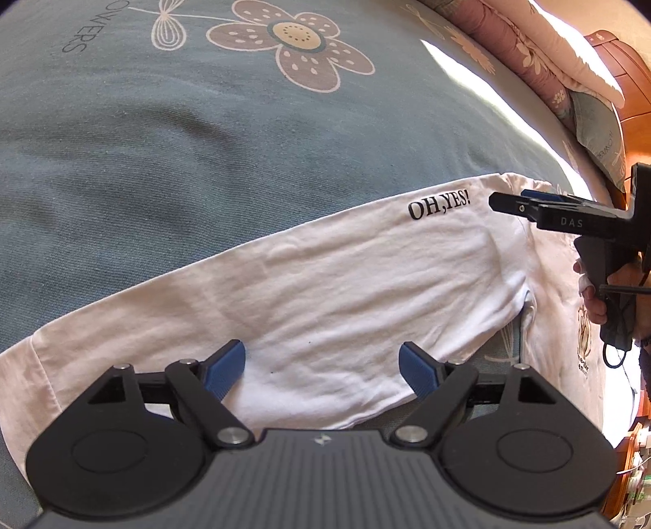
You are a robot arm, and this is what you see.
Is it the white T-shirt seen at [325, 285] or the spot at [479, 100] that's closer to the camera?

white T-shirt seen at [325, 285]

What's the distance from my viewpoint to the spot at [84, 219] (centimetres)?

13.0

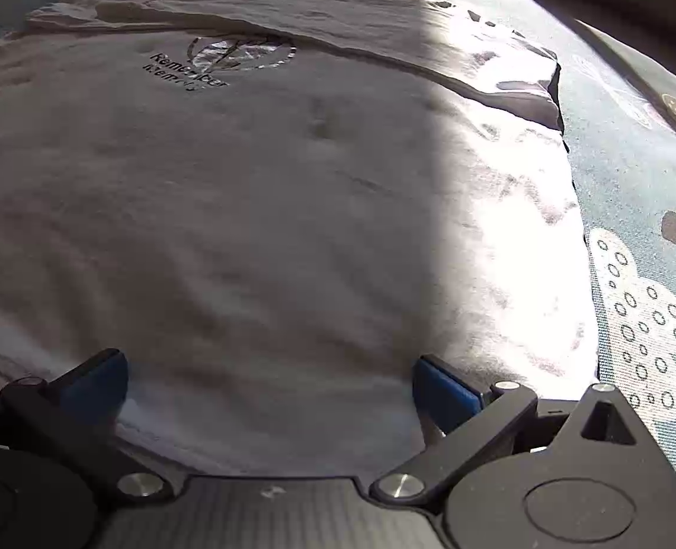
Is it the spot at [551, 16] or the spot at [568, 48] that's closer to the camera?

spot at [568, 48]

What's the distance from my viewpoint to the spot at [352, 395] (centimetres)?

15.4

